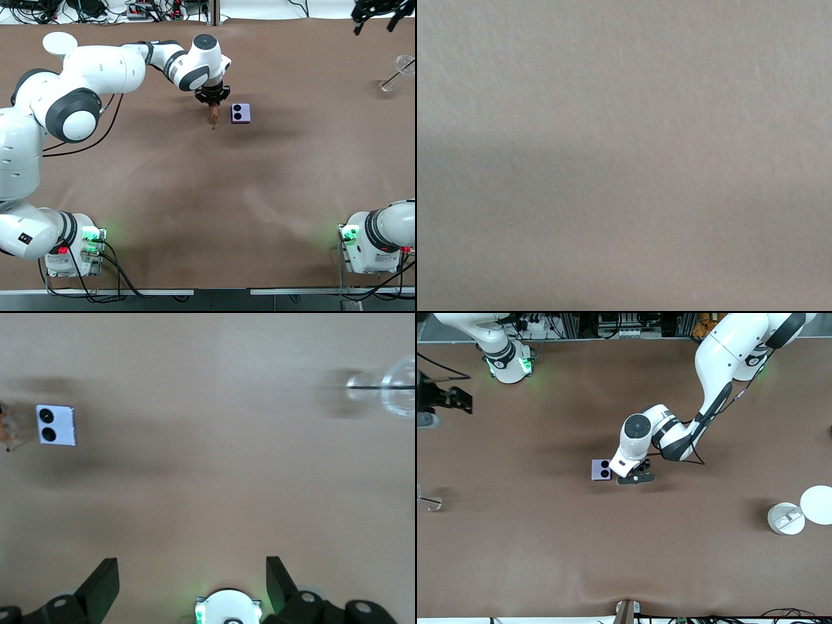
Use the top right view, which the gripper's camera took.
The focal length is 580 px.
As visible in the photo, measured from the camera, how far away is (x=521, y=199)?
186mm

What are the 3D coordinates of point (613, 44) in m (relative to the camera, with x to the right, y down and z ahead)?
(-0.003, -0.033, 0.182)

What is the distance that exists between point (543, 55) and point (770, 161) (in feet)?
0.247

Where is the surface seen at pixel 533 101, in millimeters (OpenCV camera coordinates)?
(-26, -16, 185)

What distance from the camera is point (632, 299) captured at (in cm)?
18.3

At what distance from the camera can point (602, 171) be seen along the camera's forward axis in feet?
0.602

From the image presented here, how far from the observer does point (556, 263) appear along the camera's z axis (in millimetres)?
186

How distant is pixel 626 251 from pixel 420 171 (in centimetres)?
6.7

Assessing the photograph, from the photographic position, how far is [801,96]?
0.580ft

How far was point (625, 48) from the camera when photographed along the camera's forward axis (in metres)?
0.182

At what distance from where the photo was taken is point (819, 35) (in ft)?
0.577

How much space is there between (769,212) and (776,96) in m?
0.036

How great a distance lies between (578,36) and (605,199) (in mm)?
49

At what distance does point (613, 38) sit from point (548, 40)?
0.019m

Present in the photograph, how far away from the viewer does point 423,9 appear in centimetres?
18.7

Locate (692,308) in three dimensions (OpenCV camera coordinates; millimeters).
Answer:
(22, 49, 181)

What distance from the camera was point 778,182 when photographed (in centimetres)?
17.8

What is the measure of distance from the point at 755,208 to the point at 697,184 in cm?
2.0
